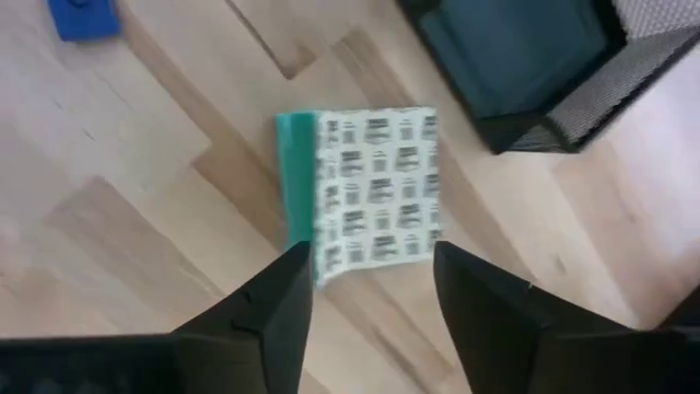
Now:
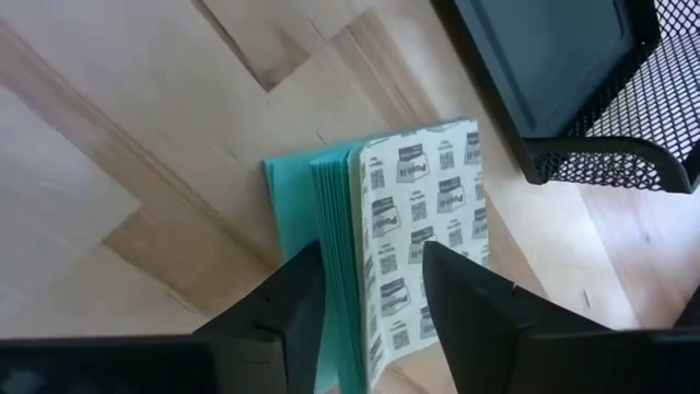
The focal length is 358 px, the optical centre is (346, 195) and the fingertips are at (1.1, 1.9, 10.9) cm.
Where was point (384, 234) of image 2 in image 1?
[351, 176]
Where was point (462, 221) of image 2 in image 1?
[416, 180]
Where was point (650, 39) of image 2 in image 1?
[620, 40]
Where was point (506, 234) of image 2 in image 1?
[475, 197]
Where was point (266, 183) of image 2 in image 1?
[275, 127]
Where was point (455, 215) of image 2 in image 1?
[410, 174]
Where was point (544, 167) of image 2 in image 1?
[505, 141]
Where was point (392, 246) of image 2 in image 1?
[357, 186]
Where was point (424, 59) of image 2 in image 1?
[401, 60]
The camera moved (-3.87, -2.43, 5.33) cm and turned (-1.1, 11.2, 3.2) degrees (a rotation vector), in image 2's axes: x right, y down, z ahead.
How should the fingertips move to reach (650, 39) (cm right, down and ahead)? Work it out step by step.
In image 1: (620, 40)
Lens distortion: small
Without the rotation = (620, 40) rotated by (1.1, -11.2, -3.2) degrees = (516, 38)
Shift in x = 516 - 650 = -134 px
Pixels from centre = 516 - 346 = 170 px
Depth = (focal length * move right - pixels from centre * move ahead) / shift = (358 * (-3.87) - 170 * 5.33) / (-134) = (-1385.46 - 906.1) / (-134) = -2291.56 / (-134) = 17.1 cm
Right of the camera: about 14.7 cm
Down from the camera: about -7.6 cm
From the fingertips = (right, down, depth) - fingertips = (14.7, -7.6, 17.1) - (1.1, 1.9, 10.9) = (13.6, -9.5, 6.2) cm
Would closing now pinch that exact spot? no
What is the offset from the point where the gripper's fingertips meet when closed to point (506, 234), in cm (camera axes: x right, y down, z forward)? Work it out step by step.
In image 1: (475, 197)
Lens distortion: small
Without the rotation = (475, 197) rotated by (1.1, -11.2, -3.2) degrees = (400, 185)
Shift in x = 400 - 506 = -106 px
Pixels from centre = 400 - 346 = 54 px
Depth = (focal length * move right - pixels from centre * move ahead) / shift = (358 * (-3.87) - 54 * 5.33) / (-106) = (-1385.46 - 287.82) / (-106) = -1673.28 / (-106) = 15.8 cm
Right of the camera = (x - centre x) * depth / focal length = (506 - 346) * 15.8 / 358 = 7.1 cm
Down from the camera = (y - centre y) * depth / focal length = (234 - 195) * 15.8 / 358 = 1.7 cm
From the fingertips = (right, down, depth) - fingertips = (7.1, 1.7, 15.8) - (1.1, 1.9, 10.9) = (6.0, -0.2, 4.9) cm
Would closing now pinch that exact spot? no
